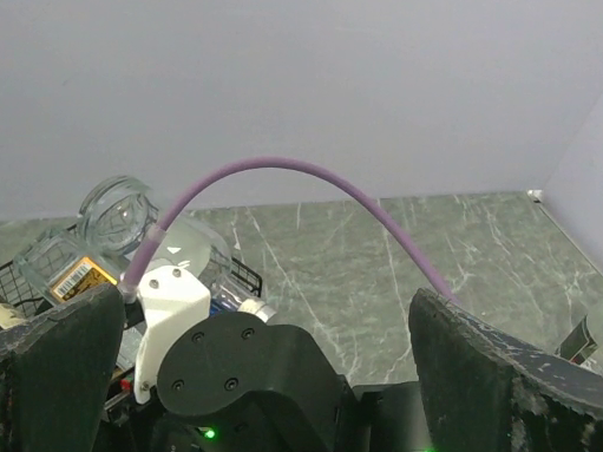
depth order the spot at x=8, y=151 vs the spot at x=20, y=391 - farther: the spot at x=8, y=151
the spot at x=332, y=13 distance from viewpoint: 677 mm
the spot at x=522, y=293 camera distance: 811 mm
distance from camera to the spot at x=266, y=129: 768 mm
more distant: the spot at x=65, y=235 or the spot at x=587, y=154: the spot at x=587, y=154
